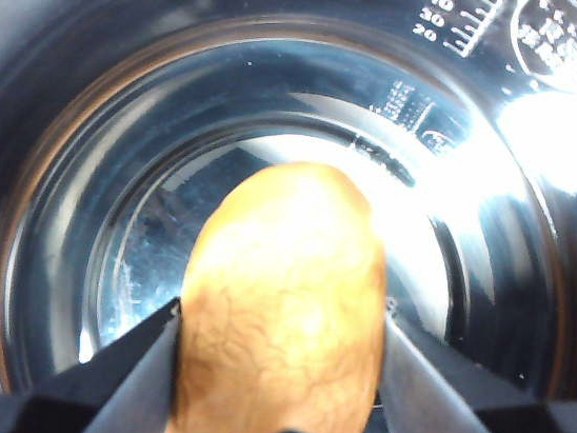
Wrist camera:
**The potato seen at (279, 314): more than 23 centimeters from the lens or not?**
No

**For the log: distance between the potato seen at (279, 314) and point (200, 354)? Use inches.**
0.8 inches

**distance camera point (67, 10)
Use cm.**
Point (67, 10) sits about 12.3 centimeters away.

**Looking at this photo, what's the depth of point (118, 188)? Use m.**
Point (118, 188) sits about 0.175 meters away.

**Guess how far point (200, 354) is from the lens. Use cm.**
Point (200, 354) sits about 10.7 centimeters away.

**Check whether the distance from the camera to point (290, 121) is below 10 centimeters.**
No

